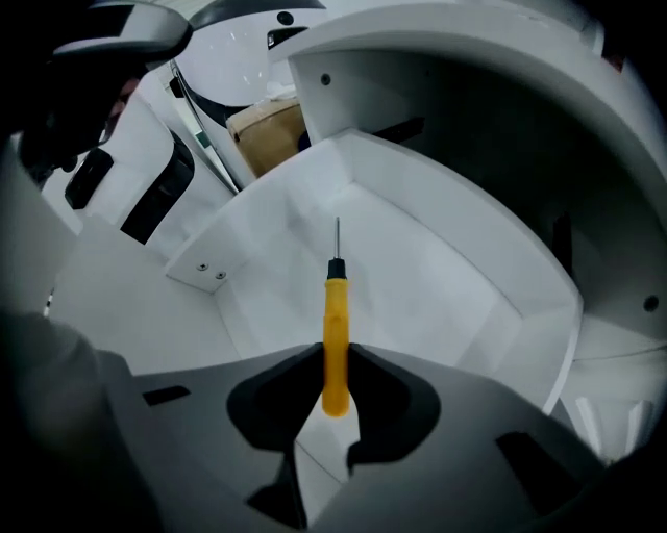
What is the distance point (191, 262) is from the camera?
148mm

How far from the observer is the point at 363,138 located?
0.167 metres

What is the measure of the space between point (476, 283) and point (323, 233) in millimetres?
204

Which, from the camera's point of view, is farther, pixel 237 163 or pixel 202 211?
pixel 202 211

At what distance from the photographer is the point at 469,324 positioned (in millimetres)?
138

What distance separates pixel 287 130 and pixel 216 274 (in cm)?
27.3

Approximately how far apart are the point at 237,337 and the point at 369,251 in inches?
7.69

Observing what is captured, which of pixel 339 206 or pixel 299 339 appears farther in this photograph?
pixel 339 206

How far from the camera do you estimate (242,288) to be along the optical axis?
0.624 ft

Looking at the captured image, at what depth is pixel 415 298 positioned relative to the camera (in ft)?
0.522

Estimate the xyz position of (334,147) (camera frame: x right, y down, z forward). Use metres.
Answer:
(-0.003, -0.157, 0.179)

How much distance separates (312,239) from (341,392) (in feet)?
0.559

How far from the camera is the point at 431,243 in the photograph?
7.10 inches

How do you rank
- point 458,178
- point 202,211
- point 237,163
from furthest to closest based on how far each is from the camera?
1. point 202,211
2. point 237,163
3. point 458,178

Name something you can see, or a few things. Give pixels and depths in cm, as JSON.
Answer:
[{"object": "screwdriver", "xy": [335, 338], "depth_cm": 10.5}, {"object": "open white drawer", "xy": [439, 280], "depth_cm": 16.2}]

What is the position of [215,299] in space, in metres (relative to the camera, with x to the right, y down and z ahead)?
(-0.173, 0.047, 0.189)

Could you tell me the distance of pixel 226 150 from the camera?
1.455 ft

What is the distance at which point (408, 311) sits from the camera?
15.5 cm
